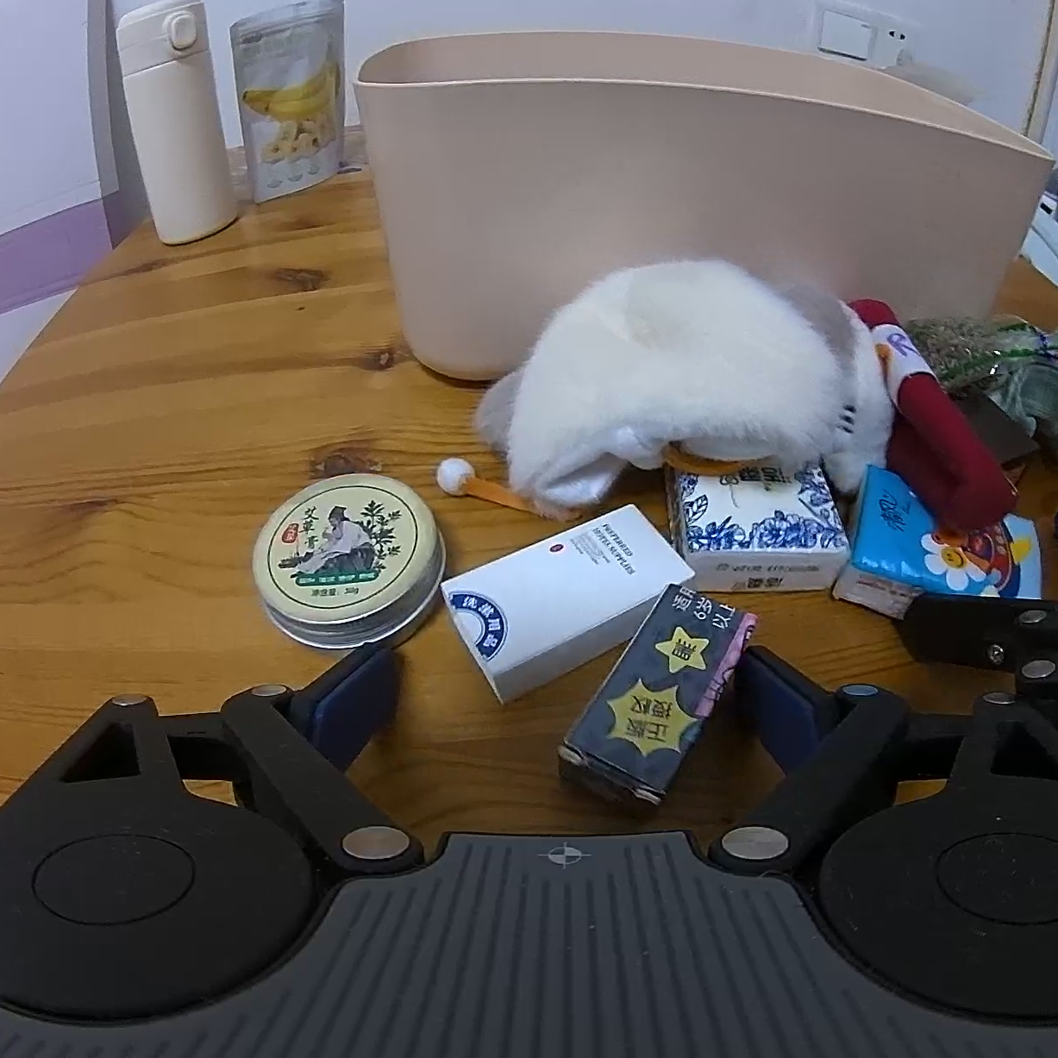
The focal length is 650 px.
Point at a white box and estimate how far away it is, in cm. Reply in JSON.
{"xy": [537, 612], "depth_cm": 15.9}
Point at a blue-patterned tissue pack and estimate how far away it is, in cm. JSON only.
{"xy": [902, 554], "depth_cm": 16.4}
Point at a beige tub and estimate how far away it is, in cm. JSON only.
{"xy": [533, 165], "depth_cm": 17.3}
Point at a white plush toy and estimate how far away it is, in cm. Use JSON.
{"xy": [696, 355], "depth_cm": 15.5}
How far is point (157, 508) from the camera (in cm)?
20.2
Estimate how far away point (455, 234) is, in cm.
19.2
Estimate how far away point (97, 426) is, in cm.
23.5
